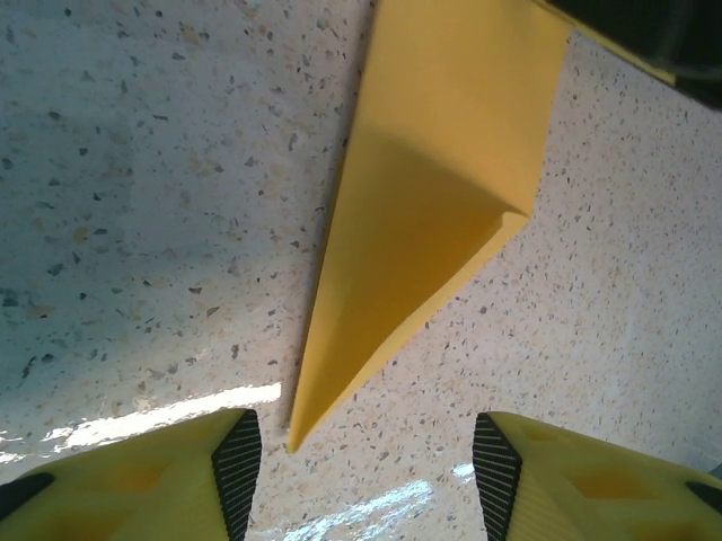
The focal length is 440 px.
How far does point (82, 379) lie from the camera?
107 millimetres

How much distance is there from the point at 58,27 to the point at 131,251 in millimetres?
50

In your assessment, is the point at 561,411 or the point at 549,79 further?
the point at 561,411

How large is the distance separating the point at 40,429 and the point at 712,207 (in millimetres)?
374

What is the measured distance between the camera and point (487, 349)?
190 millimetres

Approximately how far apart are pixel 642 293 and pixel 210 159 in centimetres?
25.8

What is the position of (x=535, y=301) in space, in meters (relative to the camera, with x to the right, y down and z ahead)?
(0.081, 0.015, 0.203)

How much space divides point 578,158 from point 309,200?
137 mm

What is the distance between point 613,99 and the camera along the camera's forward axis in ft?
0.676

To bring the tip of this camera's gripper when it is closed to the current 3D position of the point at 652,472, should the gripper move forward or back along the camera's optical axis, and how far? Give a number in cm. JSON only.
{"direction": "back", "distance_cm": 2.9}

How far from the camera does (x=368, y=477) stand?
165 mm

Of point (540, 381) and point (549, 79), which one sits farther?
point (540, 381)

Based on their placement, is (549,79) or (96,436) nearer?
(96,436)

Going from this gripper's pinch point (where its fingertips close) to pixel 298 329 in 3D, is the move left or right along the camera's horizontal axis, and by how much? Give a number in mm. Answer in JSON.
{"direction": "left", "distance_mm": 21}

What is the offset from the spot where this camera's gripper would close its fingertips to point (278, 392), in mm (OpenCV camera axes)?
(-27, 4, 44)

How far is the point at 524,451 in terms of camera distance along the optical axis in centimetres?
7.1

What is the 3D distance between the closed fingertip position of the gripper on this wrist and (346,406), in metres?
0.062

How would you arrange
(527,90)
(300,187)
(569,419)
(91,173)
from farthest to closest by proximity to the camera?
1. (569,419)
2. (527,90)
3. (300,187)
4. (91,173)

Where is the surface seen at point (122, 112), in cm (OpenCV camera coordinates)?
(-5.5, -3.7, 10.1)

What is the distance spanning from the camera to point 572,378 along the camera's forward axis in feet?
0.768

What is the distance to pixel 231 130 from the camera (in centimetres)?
11.5

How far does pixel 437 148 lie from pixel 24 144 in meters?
0.116

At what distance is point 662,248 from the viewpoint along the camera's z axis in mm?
264

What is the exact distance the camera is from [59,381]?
104mm

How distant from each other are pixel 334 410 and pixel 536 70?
0.496 feet

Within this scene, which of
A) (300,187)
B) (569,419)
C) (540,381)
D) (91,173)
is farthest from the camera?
(569,419)

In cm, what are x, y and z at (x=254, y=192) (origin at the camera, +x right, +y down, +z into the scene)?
(-2.9, -2.1, 12.1)
